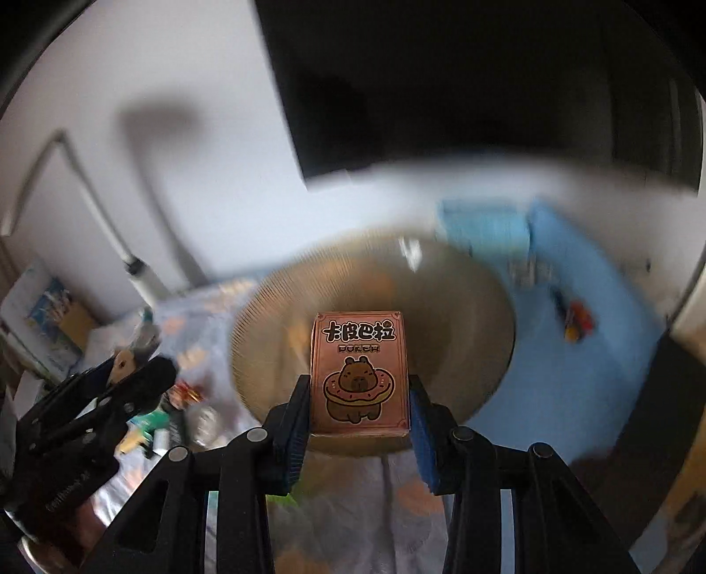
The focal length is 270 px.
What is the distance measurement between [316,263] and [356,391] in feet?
0.813

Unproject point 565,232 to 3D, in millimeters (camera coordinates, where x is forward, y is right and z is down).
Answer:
(275, 284, -108)

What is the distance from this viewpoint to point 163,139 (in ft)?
0.875

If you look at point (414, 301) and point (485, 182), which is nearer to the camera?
point (414, 301)

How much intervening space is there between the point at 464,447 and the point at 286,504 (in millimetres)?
207

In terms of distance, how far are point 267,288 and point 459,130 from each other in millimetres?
276

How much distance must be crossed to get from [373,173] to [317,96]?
0.167m

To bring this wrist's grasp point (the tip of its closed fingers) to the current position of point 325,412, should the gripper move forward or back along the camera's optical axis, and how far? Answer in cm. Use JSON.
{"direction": "back", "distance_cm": 2.6}

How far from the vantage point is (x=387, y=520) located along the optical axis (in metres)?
0.172

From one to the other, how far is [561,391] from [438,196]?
0.320 meters

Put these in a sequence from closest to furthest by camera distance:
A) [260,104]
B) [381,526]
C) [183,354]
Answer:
[381,526] → [260,104] → [183,354]

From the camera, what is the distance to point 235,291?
40.2 centimetres

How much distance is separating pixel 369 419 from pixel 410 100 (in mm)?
272

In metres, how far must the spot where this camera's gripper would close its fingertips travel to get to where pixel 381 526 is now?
0.145

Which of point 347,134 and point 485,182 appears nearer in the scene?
point 347,134

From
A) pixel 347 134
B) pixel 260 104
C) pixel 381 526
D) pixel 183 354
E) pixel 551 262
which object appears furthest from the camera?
pixel 183 354

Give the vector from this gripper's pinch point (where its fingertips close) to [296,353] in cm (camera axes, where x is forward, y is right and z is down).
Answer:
(17.4, -6.8, 1.1)

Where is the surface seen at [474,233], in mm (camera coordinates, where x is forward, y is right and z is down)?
(342, 166, -110)

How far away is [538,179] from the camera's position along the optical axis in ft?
1.122

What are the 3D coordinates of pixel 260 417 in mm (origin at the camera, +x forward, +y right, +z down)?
(188, -72, 81)

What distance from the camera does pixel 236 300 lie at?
15.70 inches

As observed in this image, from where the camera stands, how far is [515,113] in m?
0.200

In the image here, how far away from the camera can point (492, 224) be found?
1.092 feet

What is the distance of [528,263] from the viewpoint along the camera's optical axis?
1.045 ft

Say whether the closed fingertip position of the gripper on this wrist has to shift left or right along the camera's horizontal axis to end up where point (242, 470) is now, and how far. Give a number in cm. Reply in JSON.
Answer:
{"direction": "left", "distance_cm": 3.0}

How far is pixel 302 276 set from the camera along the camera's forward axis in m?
0.327

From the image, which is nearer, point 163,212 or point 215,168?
point 215,168
